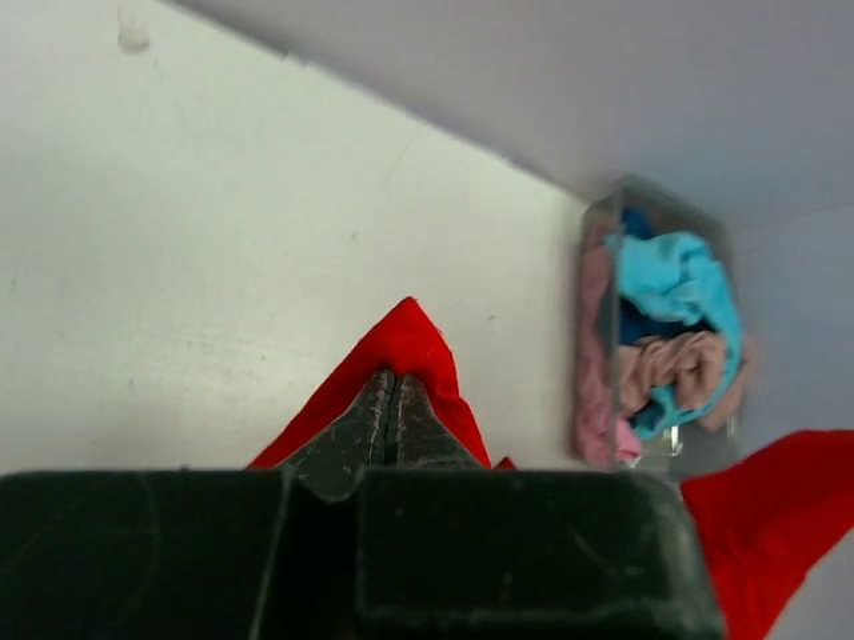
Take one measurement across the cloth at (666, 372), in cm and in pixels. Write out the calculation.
Real size ≈ 13.0 cm
Opposite edges: (619, 377), (722, 368)
Size in pixels = √((722 - 619)² + (377 - 368)²) = 103 px
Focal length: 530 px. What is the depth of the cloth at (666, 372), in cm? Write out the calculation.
Depth = focal length · real size / size in pixels = 530 · 13.0 / 103 = 66.9 cm
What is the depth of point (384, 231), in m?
0.590
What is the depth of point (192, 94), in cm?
49.1
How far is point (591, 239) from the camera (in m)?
0.747
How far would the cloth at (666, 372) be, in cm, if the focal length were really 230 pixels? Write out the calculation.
Depth = focal length · real size / size in pixels = 230 · 13.0 / 103 = 29.0 cm
